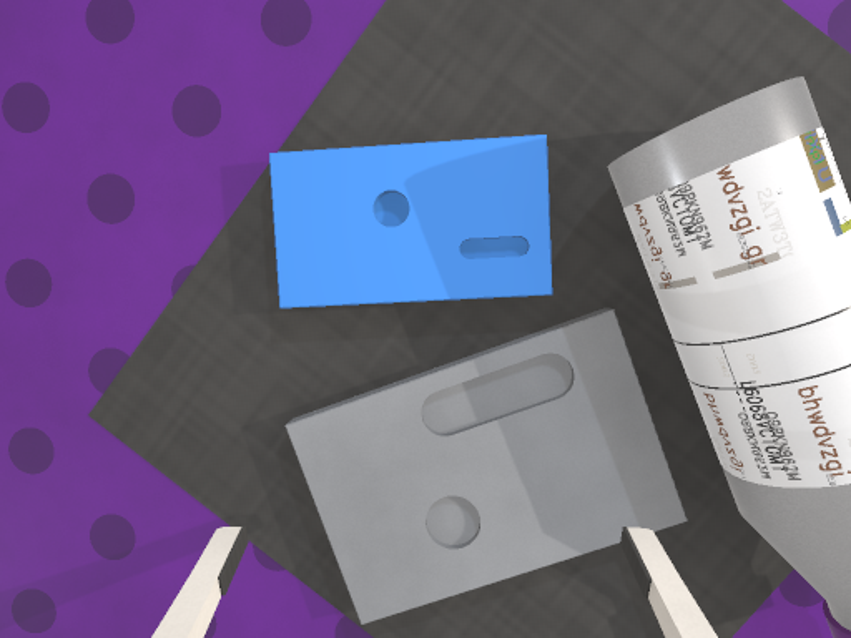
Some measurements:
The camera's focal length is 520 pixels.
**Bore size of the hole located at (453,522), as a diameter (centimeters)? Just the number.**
2.1

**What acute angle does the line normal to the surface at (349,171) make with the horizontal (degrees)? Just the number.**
90

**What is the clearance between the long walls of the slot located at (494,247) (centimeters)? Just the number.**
0.7

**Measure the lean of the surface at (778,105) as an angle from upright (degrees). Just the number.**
75

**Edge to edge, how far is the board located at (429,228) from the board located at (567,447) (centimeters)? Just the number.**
1.2

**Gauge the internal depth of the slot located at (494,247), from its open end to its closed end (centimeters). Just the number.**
0.4

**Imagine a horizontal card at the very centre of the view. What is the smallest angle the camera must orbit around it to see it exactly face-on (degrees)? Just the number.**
5

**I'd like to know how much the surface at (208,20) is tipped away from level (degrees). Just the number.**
0

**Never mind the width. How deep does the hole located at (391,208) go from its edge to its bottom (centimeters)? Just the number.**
0.5

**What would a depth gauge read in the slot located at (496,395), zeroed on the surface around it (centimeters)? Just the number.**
0.4

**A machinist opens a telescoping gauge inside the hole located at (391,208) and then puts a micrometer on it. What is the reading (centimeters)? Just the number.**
1.3

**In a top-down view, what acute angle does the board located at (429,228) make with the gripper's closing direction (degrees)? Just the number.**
3

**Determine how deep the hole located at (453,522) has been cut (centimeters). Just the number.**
0.3

